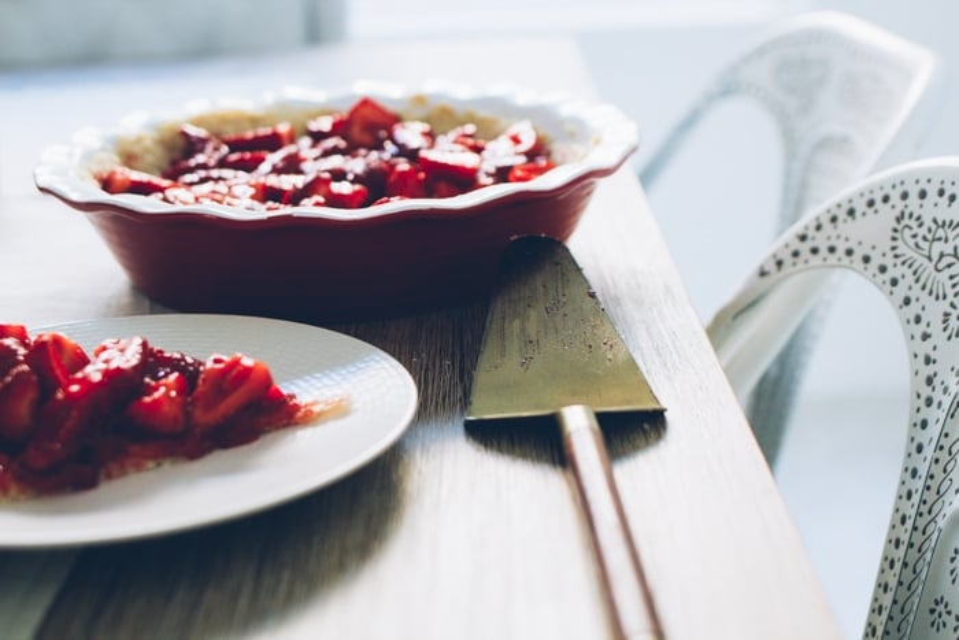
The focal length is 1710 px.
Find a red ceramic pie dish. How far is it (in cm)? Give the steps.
Position in the image: (343, 239)
Opposite edges: (43, 189), (634, 148)
Size in pixels = √((634 - 43)² + (189 - 148)²) = 592 px
True size ≈ 27.8 cm
Depth = focal length × true size / size in pixels = 1710 × 27.8 / 592 = 80.3 cm
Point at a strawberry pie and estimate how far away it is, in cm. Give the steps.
Position in the image: (336, 163)
Opposite edges: (97, 176), (550, 151)
Size in pixels = √((550 - 97)² + (176 - 151)²) = 454 px
True size ≈ 23.4 cm
Depth = focal length × true size / size in pixels = 1710 × 23.4 / 454 = 88.1 cm
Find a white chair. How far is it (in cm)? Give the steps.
Position in the image: (821, 136)
Opposite edges: (767, 457), (845, 17)
Size in pixels = √((845 - 767)² + (457 - 17)²) = 447 px
True size ≈ 30.1 cm
Depth = focal length × true size / size in pixels = 1710 × 30.1 / 447 = 115.1 cm
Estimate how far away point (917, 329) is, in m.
0.792
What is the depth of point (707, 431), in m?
0.705
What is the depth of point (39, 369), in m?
0.667
